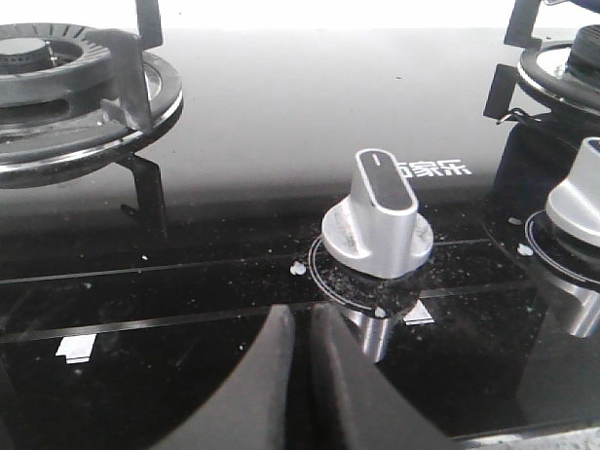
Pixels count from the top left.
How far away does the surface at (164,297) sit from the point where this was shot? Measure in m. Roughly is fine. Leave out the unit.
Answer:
0.18
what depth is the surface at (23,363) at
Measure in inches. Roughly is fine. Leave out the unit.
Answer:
6
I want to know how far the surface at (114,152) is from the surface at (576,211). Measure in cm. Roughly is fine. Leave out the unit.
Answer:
22
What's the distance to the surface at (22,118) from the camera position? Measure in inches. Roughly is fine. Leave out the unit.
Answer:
10
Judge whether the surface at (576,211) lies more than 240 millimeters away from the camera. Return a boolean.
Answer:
false
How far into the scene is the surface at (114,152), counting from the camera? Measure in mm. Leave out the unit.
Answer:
259
